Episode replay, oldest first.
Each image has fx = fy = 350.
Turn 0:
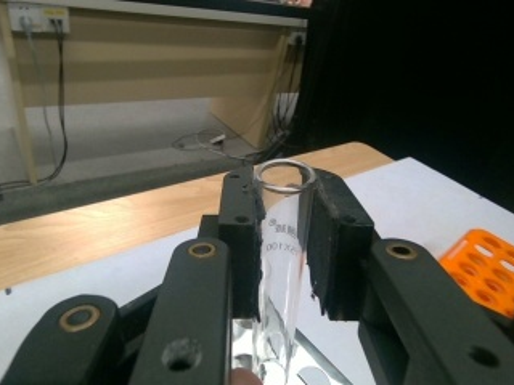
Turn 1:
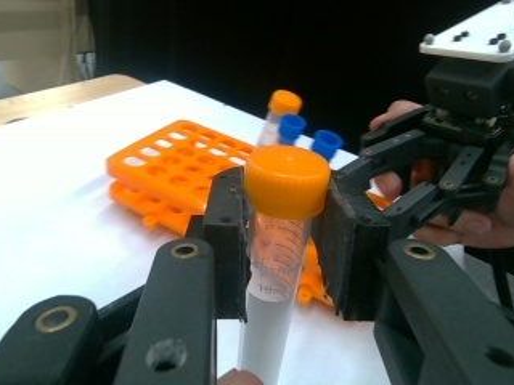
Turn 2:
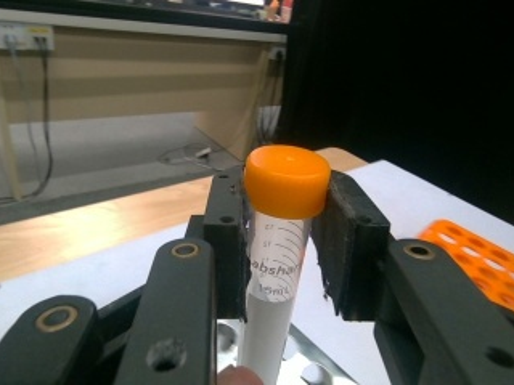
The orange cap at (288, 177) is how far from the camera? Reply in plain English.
Relative to the camera, the orange cap at (288, 177) sits at a depth of 9.3 cm.
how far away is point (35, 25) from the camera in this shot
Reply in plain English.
The depth of point (35, 25) is 112.5 cm.
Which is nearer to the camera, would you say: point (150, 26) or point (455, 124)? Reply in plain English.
For point (150, 26) versus point (455, 124), closer to the camera is point (455, 124).
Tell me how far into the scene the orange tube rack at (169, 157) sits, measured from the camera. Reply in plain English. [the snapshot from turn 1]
The orange tube rack at (169, 157) sits 30.8 cm from the camera.
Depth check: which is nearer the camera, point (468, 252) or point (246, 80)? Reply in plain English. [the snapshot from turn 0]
The nearer to the camera, of point (468, 252) and point (246, 80), is point (468, 252).
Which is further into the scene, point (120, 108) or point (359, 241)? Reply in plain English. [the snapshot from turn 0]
Measured from the camera, the farther of point (120, 108) and point (359, 241) is point (120, 108).
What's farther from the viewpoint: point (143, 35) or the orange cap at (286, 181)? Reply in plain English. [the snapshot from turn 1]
Of point (143, 35) and the orange cap at (286, 181), the more remote from the camera is point (143, 35).
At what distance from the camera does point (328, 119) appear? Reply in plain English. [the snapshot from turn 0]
Relative to the camera, point (328, 119) sits at a depth of 150.1 cm.
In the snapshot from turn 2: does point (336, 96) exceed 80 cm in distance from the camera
Yes
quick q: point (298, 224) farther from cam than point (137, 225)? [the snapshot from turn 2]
No
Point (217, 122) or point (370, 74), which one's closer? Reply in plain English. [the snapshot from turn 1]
Looking at point (370, 74) and point (217, 122), what sits nearer the lens is point (217, 122).
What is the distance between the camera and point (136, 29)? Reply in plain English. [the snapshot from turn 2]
Point (136, 29) lies at roughly 129.4 cm from the camera.
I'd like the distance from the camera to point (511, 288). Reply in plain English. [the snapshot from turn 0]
Looking through the camera, point (511, 288) is about 30.1 cm away.
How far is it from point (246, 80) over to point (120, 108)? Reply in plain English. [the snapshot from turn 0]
Taking depth into account, point (246, 80) and point (120, 108) are 91.5 cm apart.
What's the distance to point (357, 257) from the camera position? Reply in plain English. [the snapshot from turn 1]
Point (357, 257) lies at roughly 8.1 cm from the camera.
